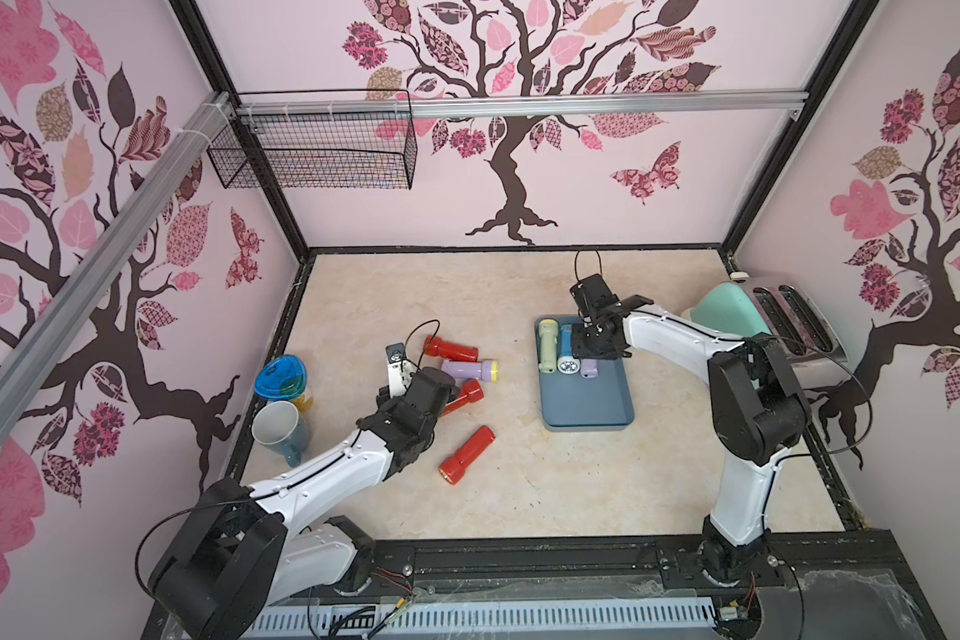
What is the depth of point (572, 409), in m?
0.931
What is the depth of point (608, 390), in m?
0.962
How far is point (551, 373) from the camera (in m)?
0.979
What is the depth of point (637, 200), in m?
1.182
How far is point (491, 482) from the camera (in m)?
0.851
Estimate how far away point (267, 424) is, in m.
0.823
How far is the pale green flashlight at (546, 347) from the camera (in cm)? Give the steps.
Edge pixels: (546, 320), (546, 374)
Real size: about 12.4 cm
Apparent size = 374 - 320 = 54 px
Focal length: about 450 px
Depth = focal length * real size / apparent size = 450 * 12.4 / 54 = 103.3 cm
